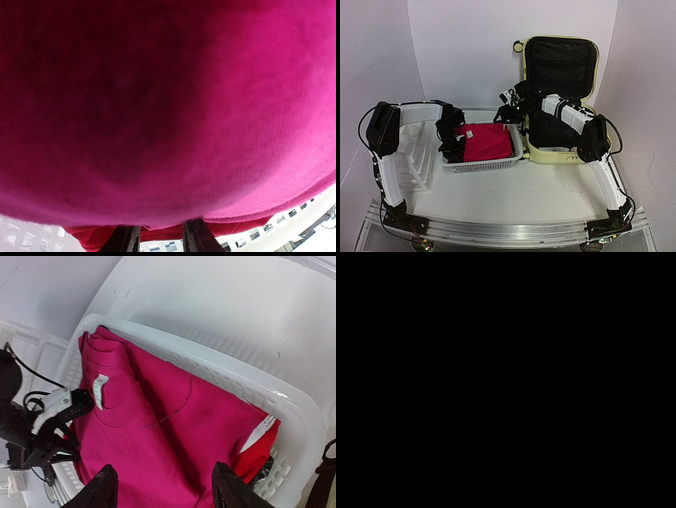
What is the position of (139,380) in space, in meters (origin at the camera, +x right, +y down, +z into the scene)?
(-0.024, -0.002, 0.177)

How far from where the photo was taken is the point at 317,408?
0.088 metres

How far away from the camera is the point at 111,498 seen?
0.084 metres

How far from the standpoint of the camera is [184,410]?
155mm

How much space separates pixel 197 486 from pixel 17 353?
350mm

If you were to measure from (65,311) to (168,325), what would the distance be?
1.140ft

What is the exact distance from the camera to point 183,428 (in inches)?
6.17

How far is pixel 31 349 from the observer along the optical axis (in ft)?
0.892

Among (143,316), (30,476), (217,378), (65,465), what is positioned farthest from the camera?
(30,476)

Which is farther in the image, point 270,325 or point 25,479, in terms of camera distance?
point 25,479

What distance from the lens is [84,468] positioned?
232mm

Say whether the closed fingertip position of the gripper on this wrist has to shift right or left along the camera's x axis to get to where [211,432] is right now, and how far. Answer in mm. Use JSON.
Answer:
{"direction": "right", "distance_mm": 38}

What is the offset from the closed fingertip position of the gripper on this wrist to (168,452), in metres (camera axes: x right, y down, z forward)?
(0.003, 0.010, 0.055)

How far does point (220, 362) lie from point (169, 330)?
0.180 meters

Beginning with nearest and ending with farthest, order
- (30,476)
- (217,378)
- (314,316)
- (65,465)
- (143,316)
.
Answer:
1. (217,378)
2. (314,316)
3. (65,465)
4. (143,316)
5. (30,476)

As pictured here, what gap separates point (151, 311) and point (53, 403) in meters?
0.238

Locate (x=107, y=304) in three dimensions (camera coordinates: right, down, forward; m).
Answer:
(-0.146, -0.199, 0.422)

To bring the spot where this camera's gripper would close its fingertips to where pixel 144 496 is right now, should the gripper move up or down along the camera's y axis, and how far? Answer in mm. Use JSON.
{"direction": "down", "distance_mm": 73}

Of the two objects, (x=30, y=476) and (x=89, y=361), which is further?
(x=30, y=476)

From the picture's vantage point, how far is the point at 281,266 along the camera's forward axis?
0.669 feet

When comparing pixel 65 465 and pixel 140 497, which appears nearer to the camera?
pixel 140 497

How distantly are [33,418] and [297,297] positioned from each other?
0.399 metres

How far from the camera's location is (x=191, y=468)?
149 millimetres

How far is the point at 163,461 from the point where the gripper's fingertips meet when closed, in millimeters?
57

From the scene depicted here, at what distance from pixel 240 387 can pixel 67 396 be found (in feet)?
0.657

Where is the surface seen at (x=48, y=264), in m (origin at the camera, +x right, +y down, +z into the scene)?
(-0.303, -0.311, 0.339)

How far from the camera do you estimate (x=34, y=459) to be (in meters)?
0.186
